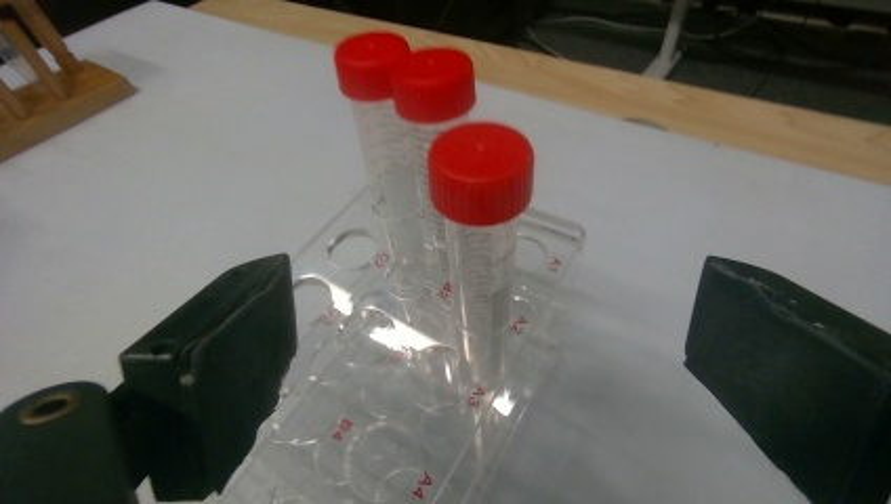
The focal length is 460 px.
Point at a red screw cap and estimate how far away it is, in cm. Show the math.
Pixel: (480, 160)
Opposite edges: (429, 175), (532, 175)
Apparent span = 532 − 429 = 103 px
Actual span ≈ 1.9 cm
Depth = focal length × actual span / apparent span = 460 × 1.9 / 103 = 8.5 cm
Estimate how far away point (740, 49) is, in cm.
153.8
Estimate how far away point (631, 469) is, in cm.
16.4
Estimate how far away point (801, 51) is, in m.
1.498
